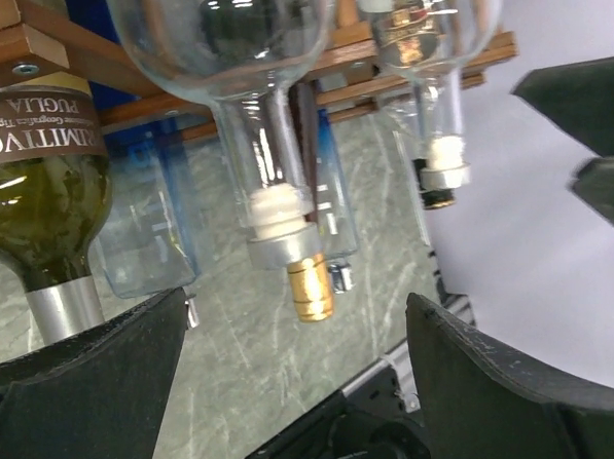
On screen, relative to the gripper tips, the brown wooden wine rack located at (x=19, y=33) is higher.
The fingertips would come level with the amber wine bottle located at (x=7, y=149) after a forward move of 5.6 centimetres.
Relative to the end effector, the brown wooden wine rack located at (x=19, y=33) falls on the left.
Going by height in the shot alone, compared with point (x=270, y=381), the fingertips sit higher.
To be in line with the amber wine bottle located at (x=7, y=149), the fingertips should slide 11.4 centimetres left.
